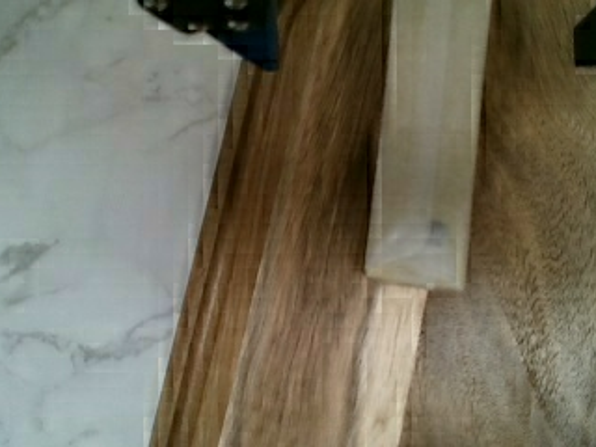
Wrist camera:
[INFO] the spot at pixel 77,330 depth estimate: 10.0 in
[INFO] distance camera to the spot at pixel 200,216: 9.7 in
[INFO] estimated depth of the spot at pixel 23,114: 10.7 in
